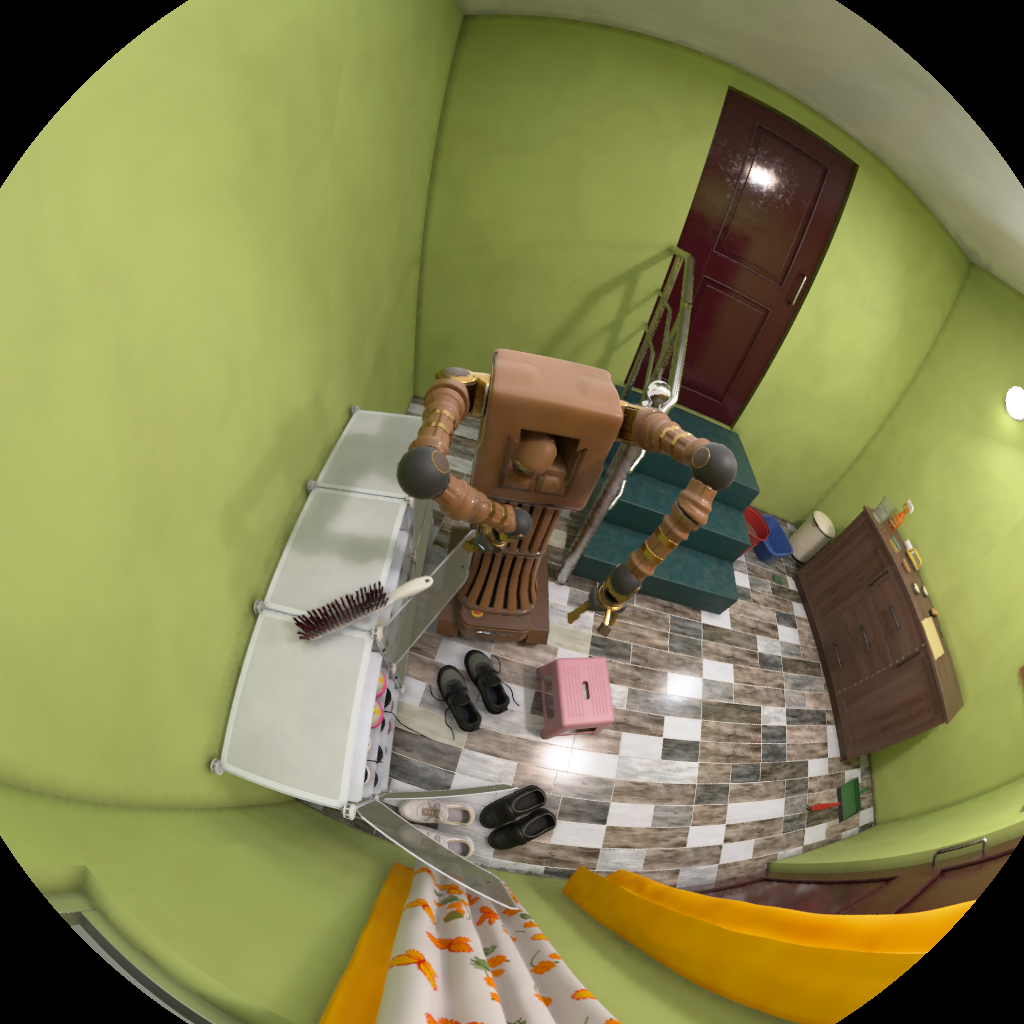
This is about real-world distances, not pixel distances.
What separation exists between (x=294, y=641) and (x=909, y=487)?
10.619 feet

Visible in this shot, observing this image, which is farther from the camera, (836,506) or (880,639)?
(836,506)

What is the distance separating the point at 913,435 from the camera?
131.9 cm

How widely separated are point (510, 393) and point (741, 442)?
1986 mm

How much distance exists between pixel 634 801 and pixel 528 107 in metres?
3.244

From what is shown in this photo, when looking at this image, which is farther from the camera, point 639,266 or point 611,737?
point 639,266

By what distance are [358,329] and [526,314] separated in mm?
1095

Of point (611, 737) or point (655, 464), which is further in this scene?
point (655, 464)

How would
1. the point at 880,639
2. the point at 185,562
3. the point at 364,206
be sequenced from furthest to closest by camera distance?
the point at 880,639
the point at 364,206
the point at 185,562

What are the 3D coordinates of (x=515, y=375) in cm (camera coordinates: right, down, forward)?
(0.8, -31.1, 79.2)

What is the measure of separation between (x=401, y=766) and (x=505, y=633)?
0.680 metres

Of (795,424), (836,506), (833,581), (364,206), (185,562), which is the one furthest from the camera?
(836,506)

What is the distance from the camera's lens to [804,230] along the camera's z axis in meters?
1.079

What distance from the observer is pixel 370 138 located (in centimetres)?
66.8

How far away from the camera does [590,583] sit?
1.796m

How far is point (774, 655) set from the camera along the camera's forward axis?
1.658 metres

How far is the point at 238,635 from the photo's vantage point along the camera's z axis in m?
0.686

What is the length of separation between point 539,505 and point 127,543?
96.0 centimetres

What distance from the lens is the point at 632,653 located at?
1.576m

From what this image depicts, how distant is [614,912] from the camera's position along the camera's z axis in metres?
0.453

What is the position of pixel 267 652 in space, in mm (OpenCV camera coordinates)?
(-587, 337, 695)

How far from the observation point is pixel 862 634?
136.0cm

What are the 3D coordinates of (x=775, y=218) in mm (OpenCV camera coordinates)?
(1387, -1545, 1110)
